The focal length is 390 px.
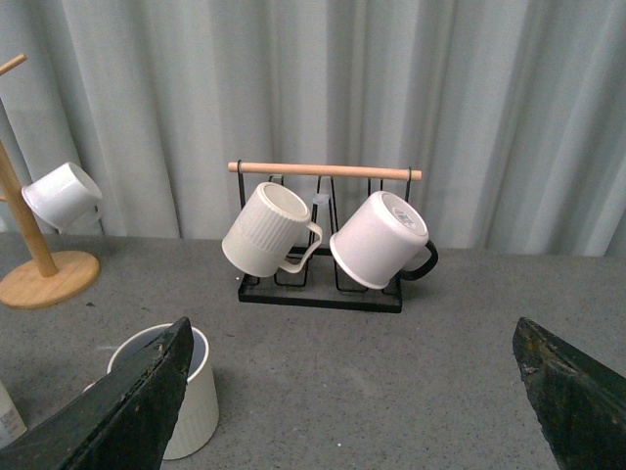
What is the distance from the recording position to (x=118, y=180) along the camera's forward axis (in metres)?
0.635

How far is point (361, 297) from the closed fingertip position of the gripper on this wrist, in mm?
452

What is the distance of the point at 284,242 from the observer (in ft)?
1.553

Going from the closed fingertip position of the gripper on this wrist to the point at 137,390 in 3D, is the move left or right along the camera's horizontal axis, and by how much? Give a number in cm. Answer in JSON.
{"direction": "left", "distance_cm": 4.1}

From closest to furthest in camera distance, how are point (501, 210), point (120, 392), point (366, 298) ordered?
point (120, 392) → point (366, 298) → point (501, 210)

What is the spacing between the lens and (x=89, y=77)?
1.766ft

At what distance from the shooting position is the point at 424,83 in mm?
569

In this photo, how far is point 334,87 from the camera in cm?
56.1

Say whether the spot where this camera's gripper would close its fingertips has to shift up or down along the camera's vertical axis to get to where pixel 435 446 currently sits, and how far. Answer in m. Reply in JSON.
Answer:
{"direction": "down", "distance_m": 0.171}

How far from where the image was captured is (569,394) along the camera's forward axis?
79 mm

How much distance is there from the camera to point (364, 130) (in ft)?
2.051

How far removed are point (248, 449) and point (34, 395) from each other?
24.4 centimetres

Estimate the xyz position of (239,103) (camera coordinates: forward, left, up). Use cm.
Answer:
(56.8, 10.9, 20.0)

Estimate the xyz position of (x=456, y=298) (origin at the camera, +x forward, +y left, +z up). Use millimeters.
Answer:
(555, -204, -83)

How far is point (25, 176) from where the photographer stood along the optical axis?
2.076ft

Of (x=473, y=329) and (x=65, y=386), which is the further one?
(x=473, y=329)

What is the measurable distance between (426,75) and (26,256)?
700 mm

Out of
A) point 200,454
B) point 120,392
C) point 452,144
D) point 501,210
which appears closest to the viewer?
point 120,392

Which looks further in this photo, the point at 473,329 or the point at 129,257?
the point at 129,257

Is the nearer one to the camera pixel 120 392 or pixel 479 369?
pixel 120 392

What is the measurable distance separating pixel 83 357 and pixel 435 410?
0.402m

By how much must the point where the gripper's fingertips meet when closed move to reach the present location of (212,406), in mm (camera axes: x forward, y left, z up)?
(260, 102, -133)

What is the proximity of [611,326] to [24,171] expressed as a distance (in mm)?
899

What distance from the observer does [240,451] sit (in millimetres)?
357

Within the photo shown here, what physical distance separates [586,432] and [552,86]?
24.56 inches

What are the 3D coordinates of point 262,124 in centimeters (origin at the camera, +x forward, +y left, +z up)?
(59.8, 7.8, 17.6)
